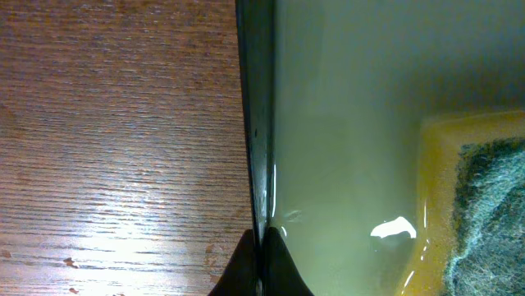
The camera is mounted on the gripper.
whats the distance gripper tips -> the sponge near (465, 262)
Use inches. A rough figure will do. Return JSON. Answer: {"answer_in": 4}
